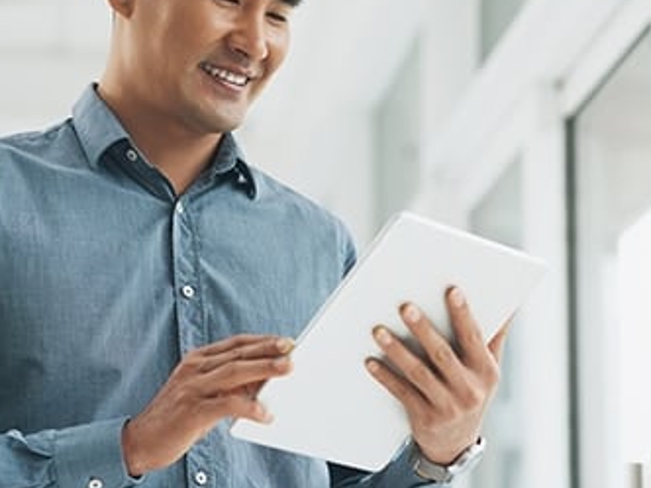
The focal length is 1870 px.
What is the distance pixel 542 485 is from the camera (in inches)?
127

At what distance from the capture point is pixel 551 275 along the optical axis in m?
3.24

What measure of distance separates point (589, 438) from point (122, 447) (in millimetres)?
1785

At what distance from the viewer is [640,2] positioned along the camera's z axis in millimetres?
2837

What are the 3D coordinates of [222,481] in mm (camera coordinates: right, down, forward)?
(-86, 198, 1570)

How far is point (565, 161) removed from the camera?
3.32m

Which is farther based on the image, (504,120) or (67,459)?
(504,120)

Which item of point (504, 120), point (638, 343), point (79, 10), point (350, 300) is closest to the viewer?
point (350, 300)

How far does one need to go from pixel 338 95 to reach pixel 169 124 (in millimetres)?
3683

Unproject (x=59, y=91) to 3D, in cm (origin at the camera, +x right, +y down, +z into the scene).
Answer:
(-83, -48, 585)

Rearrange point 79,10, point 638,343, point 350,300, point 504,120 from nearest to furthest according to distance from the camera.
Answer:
point 350,300 → point 638,343 → point 504,120 → point 79,10

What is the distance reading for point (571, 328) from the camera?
320 centimetres

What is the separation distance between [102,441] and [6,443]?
0.08 m

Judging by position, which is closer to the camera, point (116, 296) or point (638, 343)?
point (116, 296)

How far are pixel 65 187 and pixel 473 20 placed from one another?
2.44 meters

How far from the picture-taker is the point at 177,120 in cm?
171

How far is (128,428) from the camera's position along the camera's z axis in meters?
1.44

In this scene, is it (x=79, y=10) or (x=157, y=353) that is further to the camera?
(x=79, y=10)

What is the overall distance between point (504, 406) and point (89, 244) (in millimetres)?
2127

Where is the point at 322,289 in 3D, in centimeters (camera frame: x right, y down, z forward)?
(0, 4, 176)

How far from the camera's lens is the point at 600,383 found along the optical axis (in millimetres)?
3057

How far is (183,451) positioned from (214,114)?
37 centimetres

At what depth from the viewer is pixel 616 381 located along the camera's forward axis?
2959 mm
